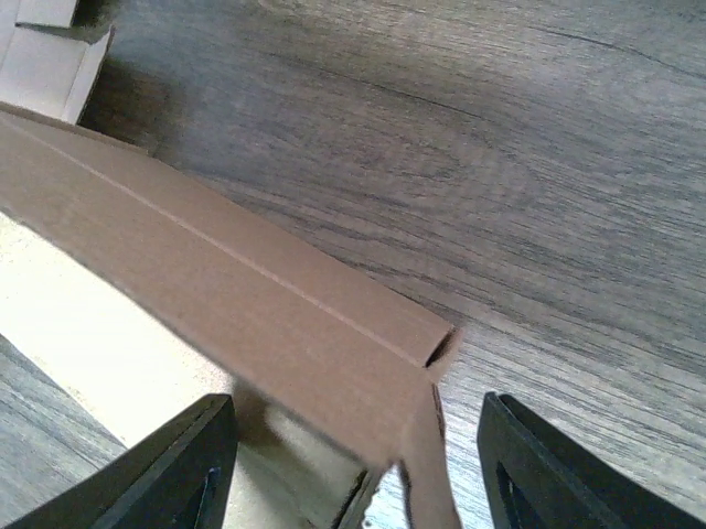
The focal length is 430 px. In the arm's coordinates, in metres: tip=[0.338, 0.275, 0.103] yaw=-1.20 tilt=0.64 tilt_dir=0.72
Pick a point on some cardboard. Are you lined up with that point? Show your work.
Cardboard: at (290, 347)
Going straight down, the gripper lands at: (358, 419)
Gap right in the picture ≈ -0.015 m
Gap up in the picture ≈ 0.017 m
Picture right, in the arm's axes = (cos(yaw), sin(yaw)) = (cos(-1.20), sin(-1.20)) = (0.362, -0.932)
Picture up, in the arm's axes = (-sin(yaw), cos(yaw)) = (0.932, 0.362)
Move = gap right · picture right + gap up · picture up = -0.015 · (0.362, -0.932) + 0.017 · (0.932, 0.362) = (0.010, 0.020) m
New position = tip + move = (0.338, 0.275) + (0.010, 0.020) = (0.348, 0.295) m
Length of the move = √(0.010² + 0.020²) = 0.022 m
Lined up (within 0.02 m)? 0.022 ≥ 0.02, so no
